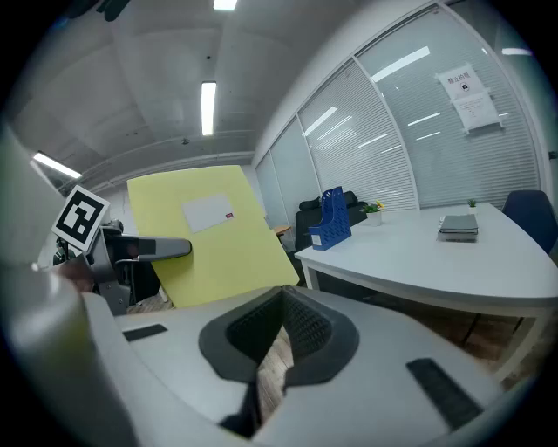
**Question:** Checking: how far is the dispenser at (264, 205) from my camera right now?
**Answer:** I don't see the dispenser anywhere in the frame.

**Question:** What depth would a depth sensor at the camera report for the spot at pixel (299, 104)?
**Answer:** 1.539 m

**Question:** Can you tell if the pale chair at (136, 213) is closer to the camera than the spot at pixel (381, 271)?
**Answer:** There isn't a pale chair in this view.

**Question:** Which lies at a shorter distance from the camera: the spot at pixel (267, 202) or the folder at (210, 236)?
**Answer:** the folder at (210, 236)

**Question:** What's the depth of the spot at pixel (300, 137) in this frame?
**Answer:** 1.755 m

